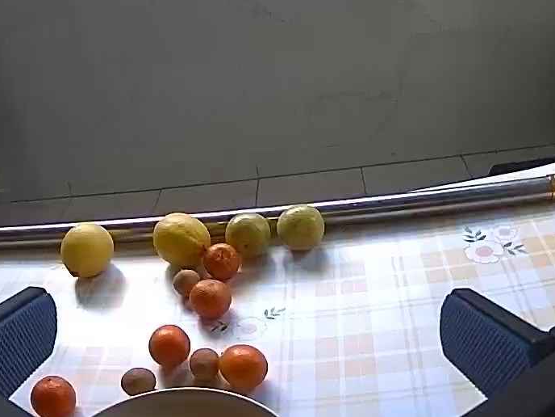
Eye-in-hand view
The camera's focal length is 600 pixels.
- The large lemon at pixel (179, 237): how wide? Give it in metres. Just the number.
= 0.056
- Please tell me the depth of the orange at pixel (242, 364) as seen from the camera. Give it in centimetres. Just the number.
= 44.5
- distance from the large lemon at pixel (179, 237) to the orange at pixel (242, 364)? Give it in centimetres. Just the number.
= 18.1
